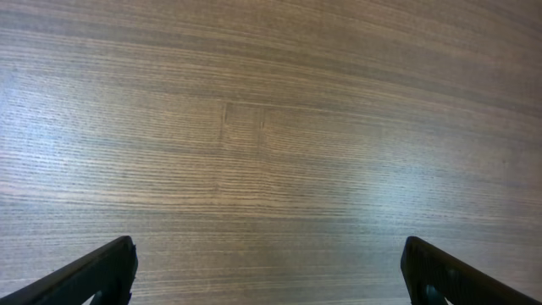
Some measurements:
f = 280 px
Query: I want the depth gap: how far behind point (88, 163) is point (472, 219)?
Result: Approximately 106 mm.
Query: Let me know the depth of point (334, 181).
Result: Maybe 278 mm.
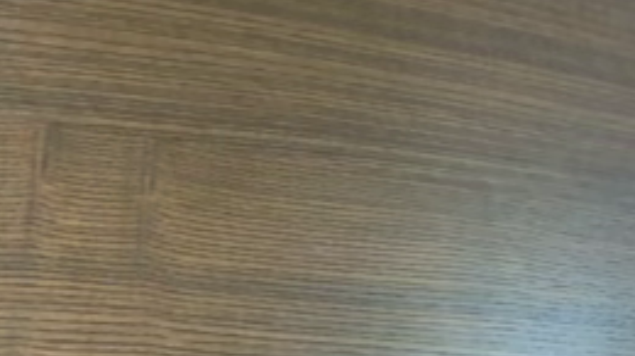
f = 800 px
Query: Let me know the depth of point (391, 262).
Result: Maybe 294 mm.
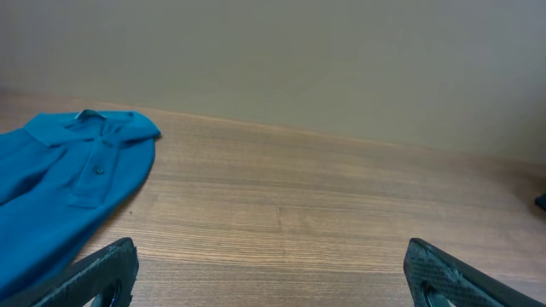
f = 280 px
Query: Let me know the depth of point (238, 148).
Result: Maybe 511 mm.
